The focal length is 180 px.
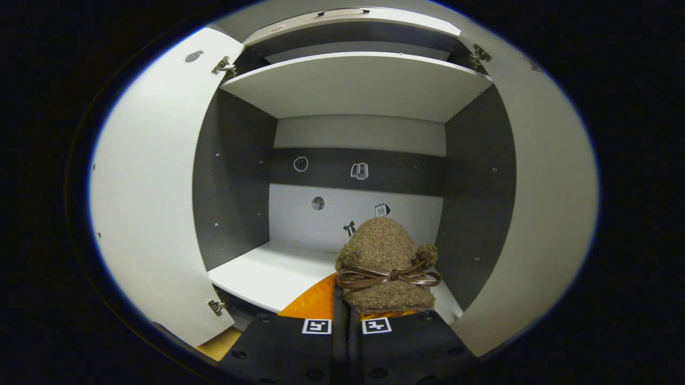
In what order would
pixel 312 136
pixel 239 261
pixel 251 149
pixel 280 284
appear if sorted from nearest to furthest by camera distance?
pixel 280 284 < pixel 239 261 < pixel 251 149 < pixel 312 136

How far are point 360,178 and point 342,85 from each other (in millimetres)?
262

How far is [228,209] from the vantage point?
315 mm

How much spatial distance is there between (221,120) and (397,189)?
456 mm

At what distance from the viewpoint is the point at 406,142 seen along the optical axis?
40.5 cm

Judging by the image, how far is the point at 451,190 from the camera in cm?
35.0

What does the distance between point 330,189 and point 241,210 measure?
0.786 ft

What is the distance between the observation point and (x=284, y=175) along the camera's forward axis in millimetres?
467

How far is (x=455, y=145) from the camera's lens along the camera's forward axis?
1.087 ft

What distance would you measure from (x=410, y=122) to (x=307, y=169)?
0.321 meters

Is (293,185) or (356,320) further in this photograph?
(293,185)

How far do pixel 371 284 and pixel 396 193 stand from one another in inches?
13.55

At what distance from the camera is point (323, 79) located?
0.840 ft

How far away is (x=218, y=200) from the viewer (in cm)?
28.3

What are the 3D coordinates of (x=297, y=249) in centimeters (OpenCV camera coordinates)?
(-13.4, 17.2, 45.6)

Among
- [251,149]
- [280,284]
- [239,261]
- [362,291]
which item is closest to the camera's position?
[362,291]

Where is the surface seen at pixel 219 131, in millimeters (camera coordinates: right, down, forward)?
(-259, -154, 257)

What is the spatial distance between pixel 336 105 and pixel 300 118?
139mm

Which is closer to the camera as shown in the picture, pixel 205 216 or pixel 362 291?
pixel 362 291

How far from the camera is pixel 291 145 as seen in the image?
1.510 feet

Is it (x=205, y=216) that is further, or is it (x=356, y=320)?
(x=205, y=216)

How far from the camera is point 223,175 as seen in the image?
0.294 m

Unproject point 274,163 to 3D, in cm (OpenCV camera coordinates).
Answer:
(-20.9, -11.5, 47.1)
